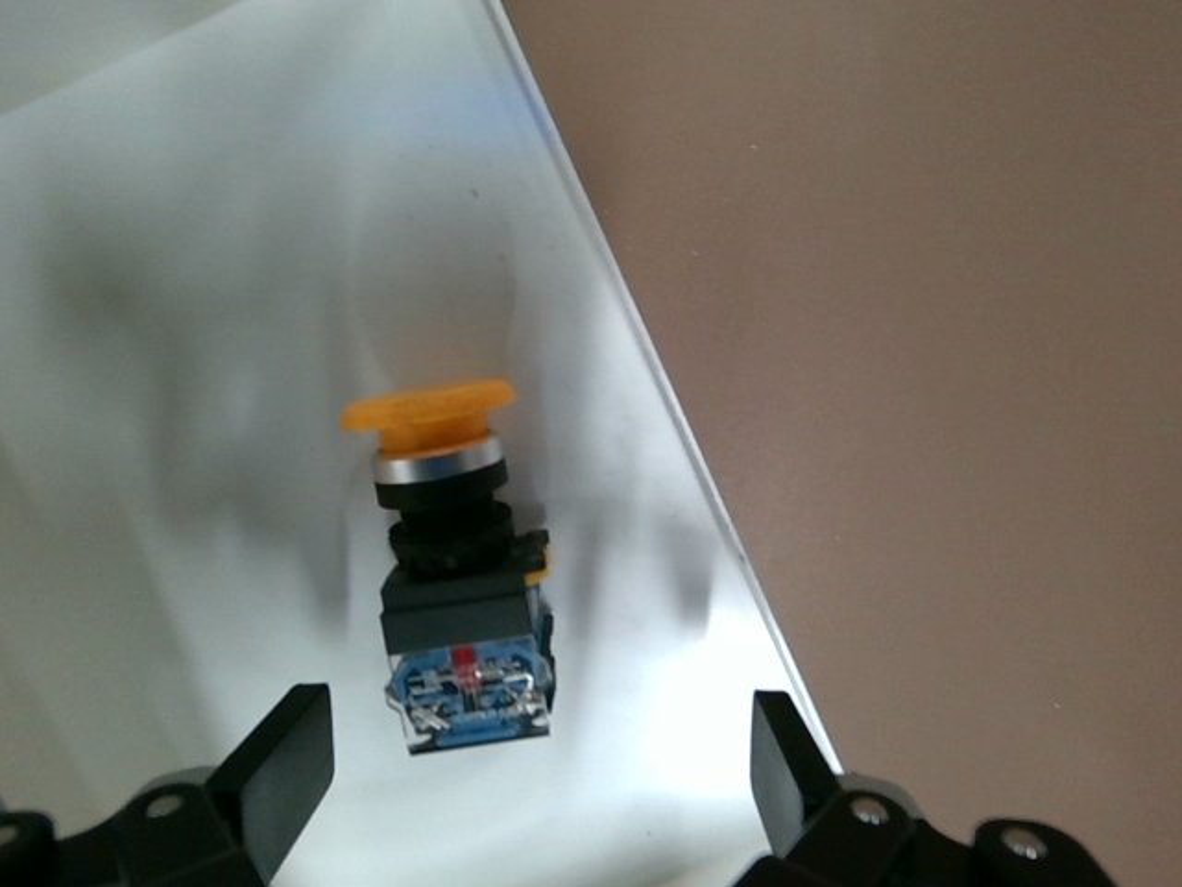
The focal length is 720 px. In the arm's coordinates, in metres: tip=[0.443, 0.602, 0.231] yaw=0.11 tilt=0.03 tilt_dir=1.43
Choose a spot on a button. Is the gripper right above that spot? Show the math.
Button: pixel (453, 557)
Spot straight below the gripper: (549, 701)
Error right in the picture ≈ -0.021 m
Error up in the picture ≈ 0.036 m
Picture right, in the arm's axes = (cos(yaw), sin(yaw)) = (cos(0.11), sin(0.11)) = (0.994, 0.110)
Picture up, in the arm's axes = (-sin(yaw), cos(yaw)) = (-0.110, 0.994)
Move = error right * picture right + error up * picture up = -0.021 * (0.994, 0.110) + 0.036 * (-0.110, 0.994) = (-0.025, 0.033) m
New position = tip + move = (0.443, 0.602) + (-0.025, 0.033) = (0.418, 0.635) m
Distance to move = sqrt((-0.025)^2 + 0.033^2) = 0.041 m
Lined up (within 0.02 m)? 0.041 >= 0.02, so no
